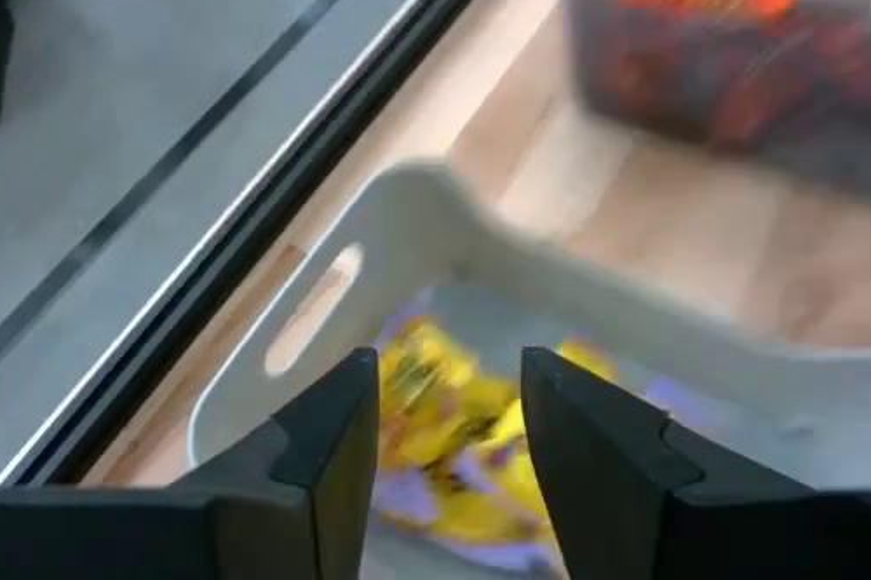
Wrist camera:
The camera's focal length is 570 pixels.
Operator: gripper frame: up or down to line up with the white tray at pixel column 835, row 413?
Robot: You'd move down.
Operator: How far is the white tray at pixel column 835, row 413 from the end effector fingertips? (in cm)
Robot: The white tray at pixel column 835, row 413 is 14.6cm away.
